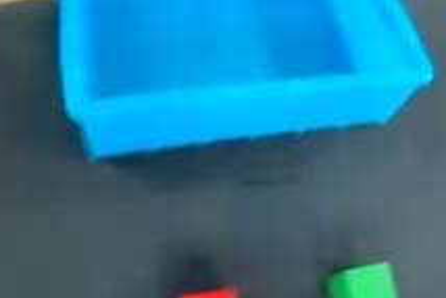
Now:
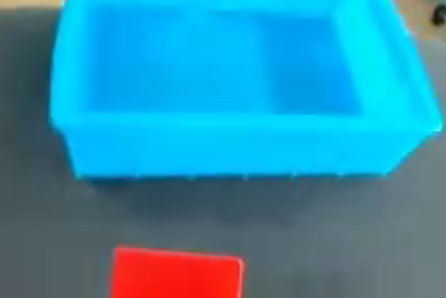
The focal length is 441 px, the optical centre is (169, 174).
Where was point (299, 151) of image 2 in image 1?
[300, 111]
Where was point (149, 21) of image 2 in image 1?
[141, 0]
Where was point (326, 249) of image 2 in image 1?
[335, 199]
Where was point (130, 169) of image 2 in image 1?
[143, 147]
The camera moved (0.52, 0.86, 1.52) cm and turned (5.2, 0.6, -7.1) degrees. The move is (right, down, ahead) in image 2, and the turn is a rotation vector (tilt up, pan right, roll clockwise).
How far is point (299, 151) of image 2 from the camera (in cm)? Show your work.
Same point in image 1: (300, 111)
Lens distortion: too large to triangulate
Estimated depth ≈ 25.2 cm
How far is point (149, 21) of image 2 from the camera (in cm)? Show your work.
Same point in image 1: (141, 0)
Lens distortion: too large to triangulate
Estimated depth ≈ 33.5 cm
